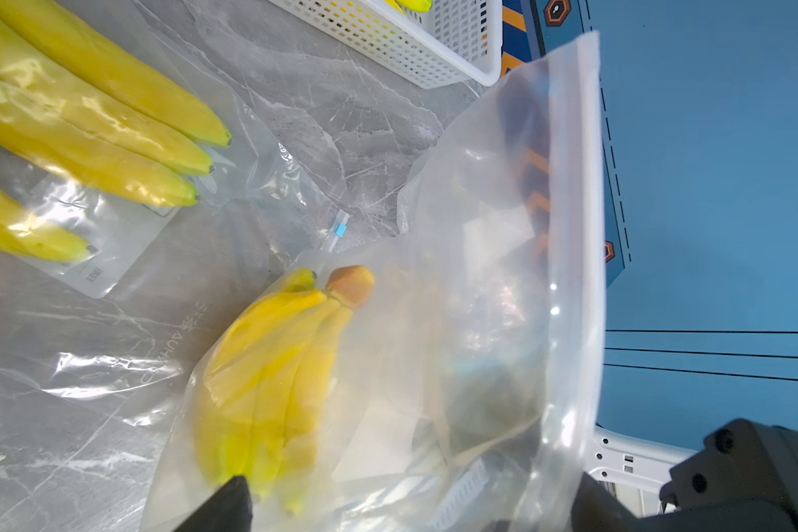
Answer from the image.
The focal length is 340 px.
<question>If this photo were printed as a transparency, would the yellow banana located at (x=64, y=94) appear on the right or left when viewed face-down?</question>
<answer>Right.</answer>
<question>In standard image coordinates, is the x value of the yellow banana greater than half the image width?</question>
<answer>No.</answer>
